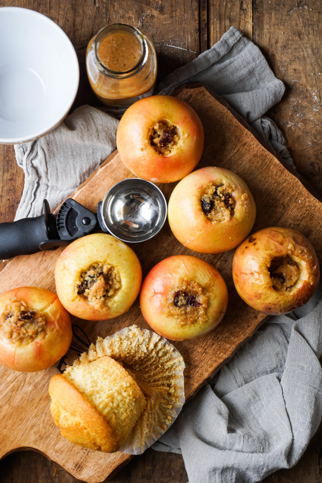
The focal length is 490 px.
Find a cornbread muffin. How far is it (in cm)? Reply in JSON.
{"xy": [119, 392], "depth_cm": 40.3}
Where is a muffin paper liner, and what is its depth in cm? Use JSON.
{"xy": [150, 379], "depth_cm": 43.8}
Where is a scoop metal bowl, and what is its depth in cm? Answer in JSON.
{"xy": [134, 210], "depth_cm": 45.1}
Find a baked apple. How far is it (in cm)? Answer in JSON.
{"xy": [160, 139], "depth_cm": 39.7}
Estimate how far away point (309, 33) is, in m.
0.47
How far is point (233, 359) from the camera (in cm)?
46.6
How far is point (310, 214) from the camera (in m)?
0.46
